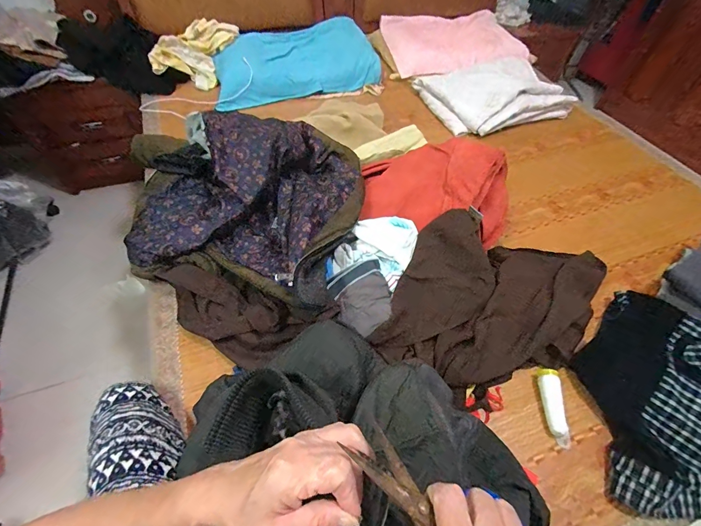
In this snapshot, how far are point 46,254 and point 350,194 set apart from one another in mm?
1590

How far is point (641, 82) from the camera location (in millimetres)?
1955

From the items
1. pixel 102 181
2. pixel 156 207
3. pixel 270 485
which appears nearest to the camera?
pixel 270 485

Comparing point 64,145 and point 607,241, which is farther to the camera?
point 64,145

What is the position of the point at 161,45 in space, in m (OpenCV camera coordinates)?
(-0.709, -0.816, 1.257)

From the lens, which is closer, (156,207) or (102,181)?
(156,207)

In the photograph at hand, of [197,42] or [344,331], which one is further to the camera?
[197,42]

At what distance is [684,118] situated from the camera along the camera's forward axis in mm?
1785

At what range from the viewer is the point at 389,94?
56.12 inches

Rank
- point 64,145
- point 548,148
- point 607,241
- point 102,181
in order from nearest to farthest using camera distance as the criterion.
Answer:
1. point 607,241
2. point 548,148
3. point 64,145
4. point 102,181

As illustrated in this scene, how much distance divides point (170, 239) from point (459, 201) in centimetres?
68.1

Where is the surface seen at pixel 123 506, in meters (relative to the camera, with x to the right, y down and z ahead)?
(-0.198, 0.211, 0.291)

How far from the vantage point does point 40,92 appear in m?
1.18

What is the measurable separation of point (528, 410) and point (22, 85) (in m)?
1.76

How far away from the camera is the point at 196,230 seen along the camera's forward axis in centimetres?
76.8

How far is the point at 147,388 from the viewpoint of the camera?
597 mm

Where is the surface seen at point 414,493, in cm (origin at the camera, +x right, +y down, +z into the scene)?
(4.7, 17.1, 24.9)

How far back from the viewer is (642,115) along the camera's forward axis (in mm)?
1957

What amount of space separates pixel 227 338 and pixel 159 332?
15.2 cm

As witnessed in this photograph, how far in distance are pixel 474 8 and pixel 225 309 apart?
1947 mm

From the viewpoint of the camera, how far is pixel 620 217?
1.01 metres

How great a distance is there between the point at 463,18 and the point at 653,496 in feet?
6.36

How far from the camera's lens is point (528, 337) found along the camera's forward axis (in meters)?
0.69
